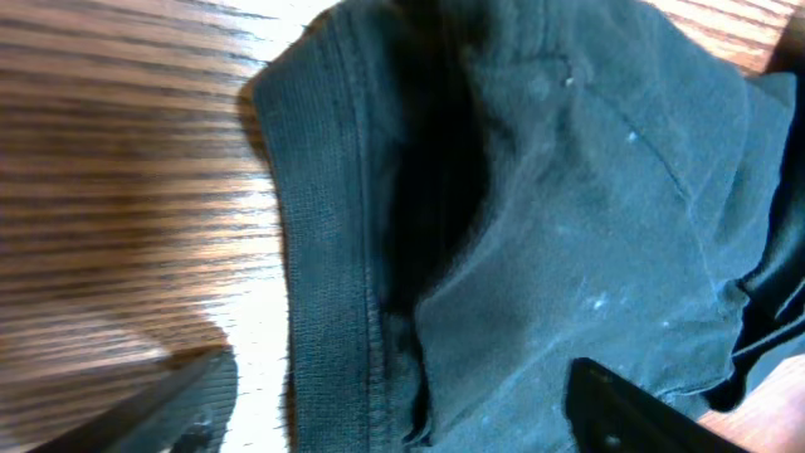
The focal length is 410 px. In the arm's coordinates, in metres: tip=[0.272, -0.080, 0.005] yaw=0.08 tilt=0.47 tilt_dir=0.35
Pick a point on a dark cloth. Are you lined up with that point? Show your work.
Dark cloth: at (526, 152)
Spot straight below the gripper: (384, 350)
Offset right in the image: about 0.025 m
Offset up in the image: about 0.051 m
Image right, in the arm's axes = (cos(yaw), sin(yaw)) = (cos(0.08), sin(0.08)) = (0.997, 0.080)
Image up, in the arm's axes = (-sin(yaw), cos(yaw)) = (-0.080, 0.997)
Move = offset right * image right + offset up * image up = 0.025 * (0.997, 0.080) + 0.051 * (-0.080, 0.997) = (0.021, 0.053) m
Target = tip + move = (0.272, -0.080) + (0.021, 0.053) = (0.293, -0.027) m
Length of the move = sqrt(0.021^2 + 0.053^2) = 0.057 m
Lined up (within 0.02 m)? 0.057 >= 0.02, so no
